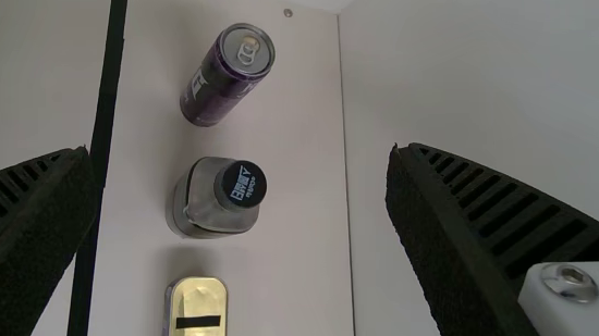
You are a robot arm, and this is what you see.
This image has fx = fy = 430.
The can seen at (241,57) less wide than 70 millimetres? True or false?
true
Which sits in front relative to the camera, the black strap seen at (81,299) or the bottle seen at (214,201)?
the bottle
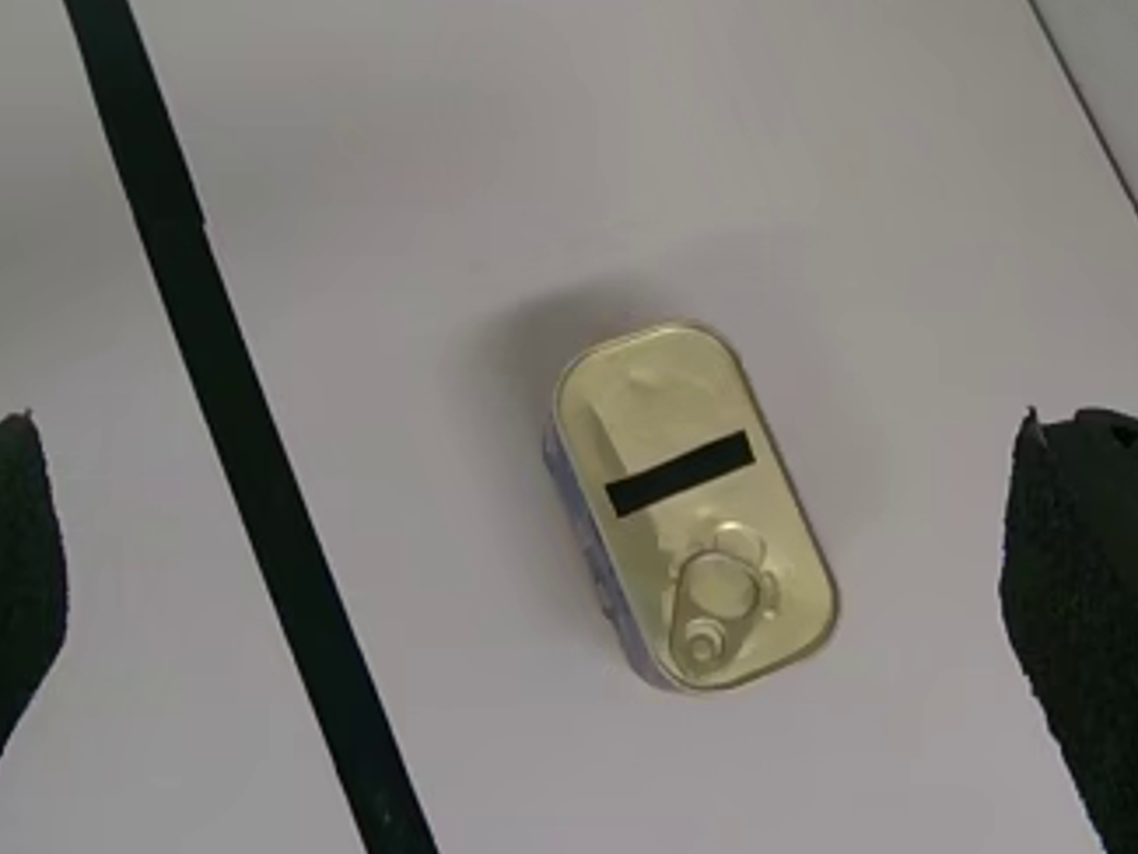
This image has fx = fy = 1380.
The gold-lidded tin less wide than 30 millimetres? True or false?
false
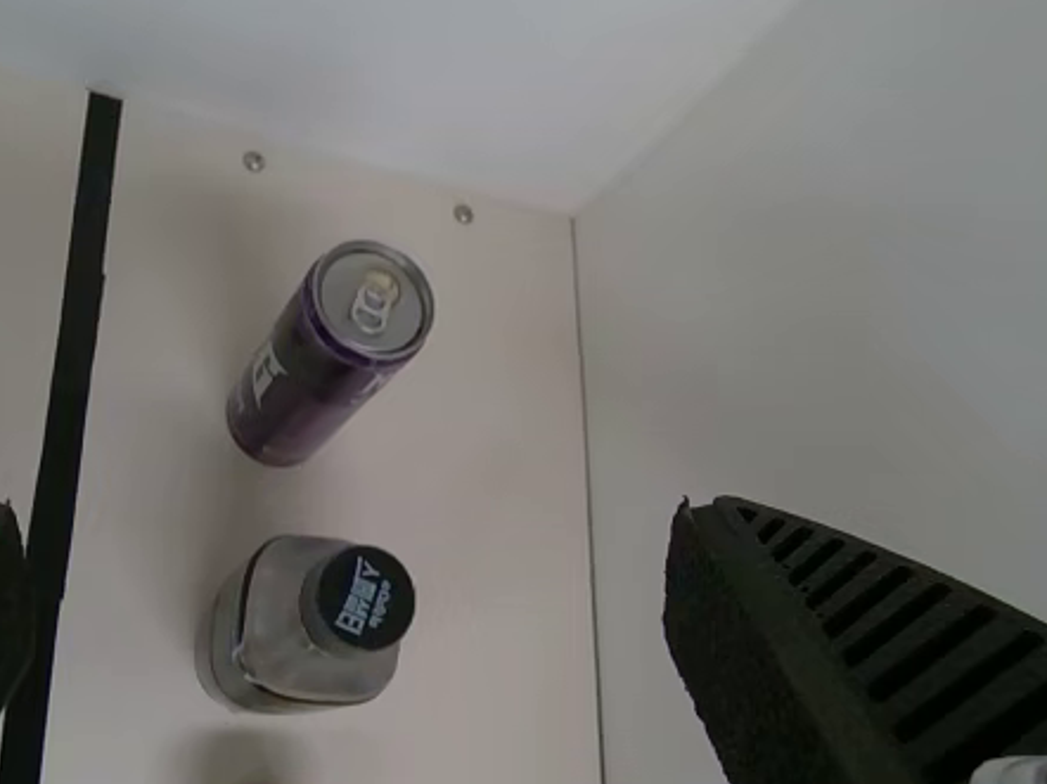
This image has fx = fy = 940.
The black-and-purple drink can less wide than 20 millimetres? True or false?
false
